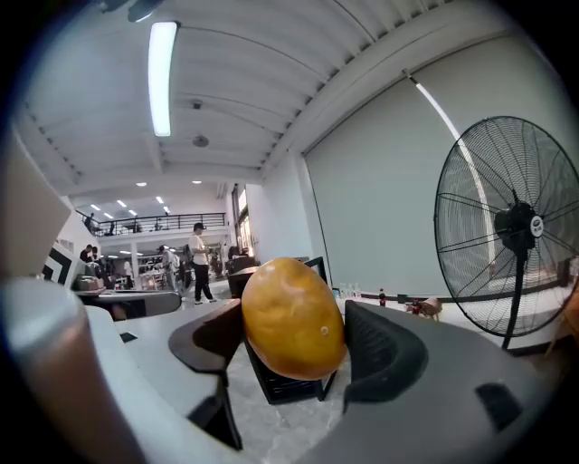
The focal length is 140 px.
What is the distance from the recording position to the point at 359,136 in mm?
1349

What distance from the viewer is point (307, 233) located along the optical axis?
193.5 cm

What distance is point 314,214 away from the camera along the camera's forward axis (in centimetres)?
202.0

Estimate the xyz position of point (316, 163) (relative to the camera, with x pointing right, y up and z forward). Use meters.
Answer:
(0.390, 1.085, 1.992)

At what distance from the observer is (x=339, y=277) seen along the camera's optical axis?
1.819 meters

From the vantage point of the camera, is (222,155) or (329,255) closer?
(329,255)

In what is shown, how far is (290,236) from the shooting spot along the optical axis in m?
2.299

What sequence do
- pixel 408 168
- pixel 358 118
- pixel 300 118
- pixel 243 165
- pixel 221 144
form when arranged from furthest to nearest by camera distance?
pixel 243 165
pixel 221 144
pixel 300 118
pixel 358 118
pixel 408 168

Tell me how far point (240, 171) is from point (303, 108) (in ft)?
5.914

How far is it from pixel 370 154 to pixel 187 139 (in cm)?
260.7

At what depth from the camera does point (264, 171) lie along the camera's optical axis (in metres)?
2.843

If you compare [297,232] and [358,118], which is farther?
[297,232]

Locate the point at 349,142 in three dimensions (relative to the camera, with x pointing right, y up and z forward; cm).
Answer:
(73.4, 113.7, 147.1)

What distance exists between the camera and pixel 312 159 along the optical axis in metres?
2.040

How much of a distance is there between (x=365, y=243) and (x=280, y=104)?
214.1 centimetres

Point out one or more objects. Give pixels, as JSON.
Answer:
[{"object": "fruit", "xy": [291, 317]}, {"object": "fridge", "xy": [281, 385]}]

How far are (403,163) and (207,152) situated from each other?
2899mm

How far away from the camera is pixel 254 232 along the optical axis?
3833 mm
